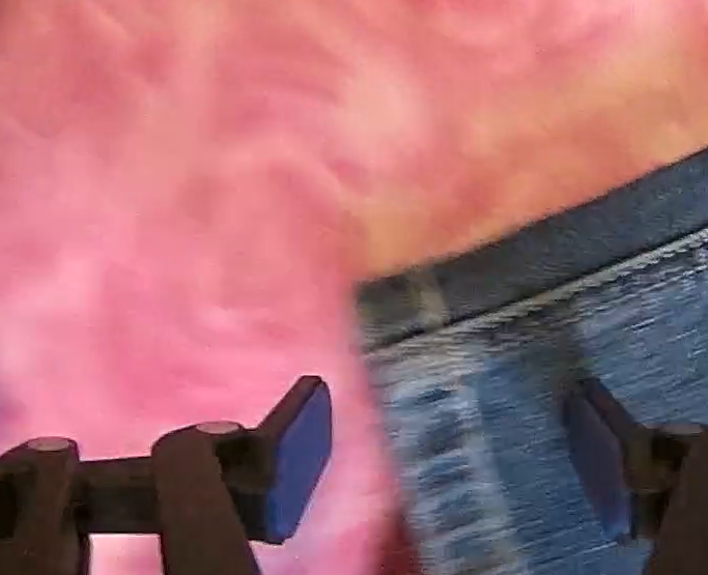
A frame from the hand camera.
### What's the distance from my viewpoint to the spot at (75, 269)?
8.9 inches

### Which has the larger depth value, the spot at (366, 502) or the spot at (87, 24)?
the spot at (87, 24)

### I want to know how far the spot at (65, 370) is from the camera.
8.7 inches

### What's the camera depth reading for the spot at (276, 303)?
8.4 inches

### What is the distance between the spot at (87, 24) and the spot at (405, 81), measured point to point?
4.4 inches

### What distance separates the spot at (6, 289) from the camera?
9.1 inches

